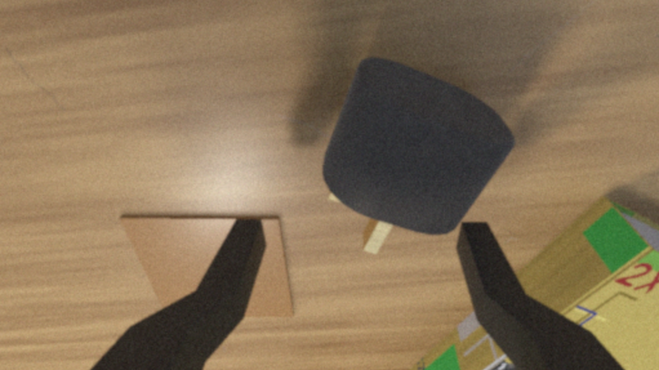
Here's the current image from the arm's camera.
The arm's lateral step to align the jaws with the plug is 1 cm right.
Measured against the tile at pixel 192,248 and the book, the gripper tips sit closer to the tile.
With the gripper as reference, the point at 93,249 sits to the left.
